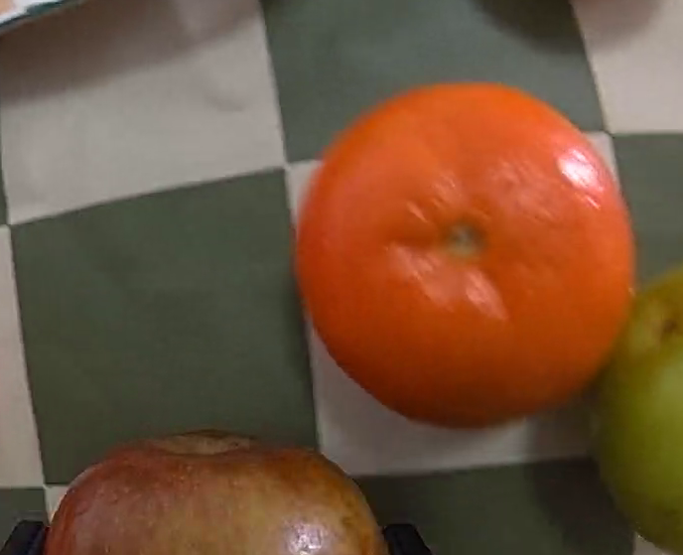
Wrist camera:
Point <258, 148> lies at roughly 15 cm from the camera.
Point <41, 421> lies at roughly 15 cm from the camera.
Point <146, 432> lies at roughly 15 cm from the camera.
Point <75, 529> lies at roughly 8 cm from the camera.
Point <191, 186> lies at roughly 15 cm from the camera.
